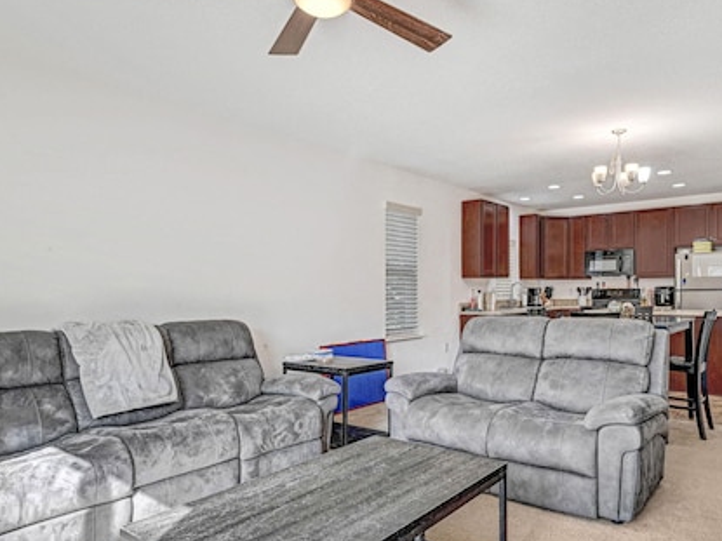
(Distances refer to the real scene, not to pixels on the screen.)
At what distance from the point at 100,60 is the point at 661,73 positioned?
346 centimetres

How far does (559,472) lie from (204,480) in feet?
6.20

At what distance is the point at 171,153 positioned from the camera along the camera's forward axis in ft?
13.4

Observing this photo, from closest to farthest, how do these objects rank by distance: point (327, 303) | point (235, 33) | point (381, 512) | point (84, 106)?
1. point (381, 512)
2. point (235, 33)
3. point (84, 106)
4. point (327, 303)

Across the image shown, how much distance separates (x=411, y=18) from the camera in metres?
2.24

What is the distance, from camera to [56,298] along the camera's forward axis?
3.47m

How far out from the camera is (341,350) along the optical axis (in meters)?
5.18

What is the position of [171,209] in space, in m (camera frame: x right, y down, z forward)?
(-1.37, -0.44, 4.07)

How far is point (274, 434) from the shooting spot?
3151 mm

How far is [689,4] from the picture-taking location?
2.47 m

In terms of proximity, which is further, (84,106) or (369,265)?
(369,265)

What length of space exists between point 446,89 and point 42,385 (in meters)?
3.03

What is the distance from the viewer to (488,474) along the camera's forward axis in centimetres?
207

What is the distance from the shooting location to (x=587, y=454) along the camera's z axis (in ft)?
8.40

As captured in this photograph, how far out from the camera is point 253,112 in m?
4.26

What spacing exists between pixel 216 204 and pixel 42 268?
1.32 m

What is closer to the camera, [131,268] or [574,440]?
[574,440]

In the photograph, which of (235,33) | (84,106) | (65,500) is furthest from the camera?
(84,106)

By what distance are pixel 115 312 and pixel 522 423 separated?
275cm

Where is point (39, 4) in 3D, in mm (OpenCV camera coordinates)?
(-1532, -1274, 2773)

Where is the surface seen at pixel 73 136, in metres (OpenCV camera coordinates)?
(-1.81, -0.85, 3.61)

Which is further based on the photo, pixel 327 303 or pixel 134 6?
pixel 327 303

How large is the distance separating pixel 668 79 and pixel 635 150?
188 centimetres
